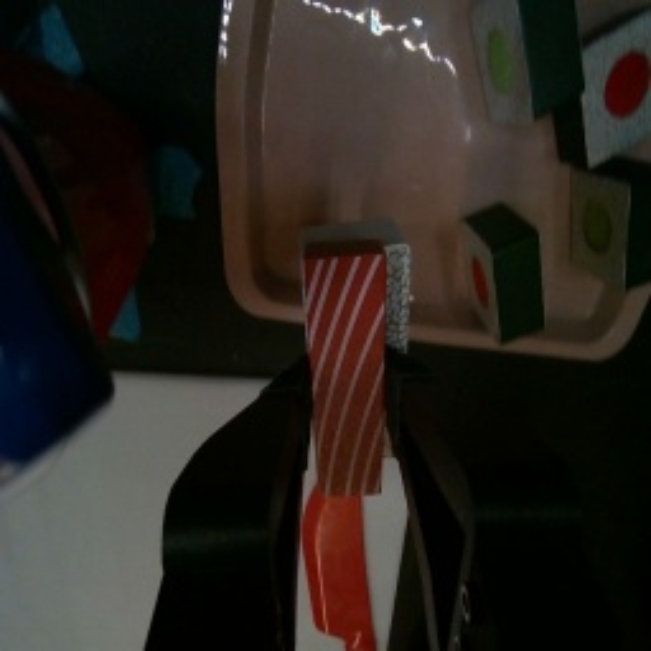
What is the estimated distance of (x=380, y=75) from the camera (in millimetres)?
169

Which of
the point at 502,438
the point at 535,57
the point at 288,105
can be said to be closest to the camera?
the point at 502,438

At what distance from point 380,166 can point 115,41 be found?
0.12m

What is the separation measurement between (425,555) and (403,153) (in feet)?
0.42

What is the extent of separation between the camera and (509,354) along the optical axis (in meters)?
0.22

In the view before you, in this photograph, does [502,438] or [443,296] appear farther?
[443,296]

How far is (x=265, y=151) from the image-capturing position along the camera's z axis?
17.8 cm

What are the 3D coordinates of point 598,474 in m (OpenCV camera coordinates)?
(0.170, 0.069, 0.246)

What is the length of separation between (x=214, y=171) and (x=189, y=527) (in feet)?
0.46

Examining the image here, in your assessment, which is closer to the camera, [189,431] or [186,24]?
[186,24]

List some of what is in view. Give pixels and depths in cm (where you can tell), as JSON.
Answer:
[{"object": "pinkish plate", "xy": [344, 141], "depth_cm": 17.7}, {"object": "salmon sushi", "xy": [354, 344]}]

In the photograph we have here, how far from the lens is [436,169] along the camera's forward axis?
7.12 inches

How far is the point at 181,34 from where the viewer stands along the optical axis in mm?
164

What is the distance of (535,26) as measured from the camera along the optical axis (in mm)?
134

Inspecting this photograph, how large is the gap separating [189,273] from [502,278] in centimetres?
14.4

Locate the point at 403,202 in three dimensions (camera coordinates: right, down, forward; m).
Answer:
(0.036, -0.043, 0.186)

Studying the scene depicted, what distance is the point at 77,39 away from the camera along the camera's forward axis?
0.539ft

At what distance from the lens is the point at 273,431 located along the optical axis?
0.09 metres
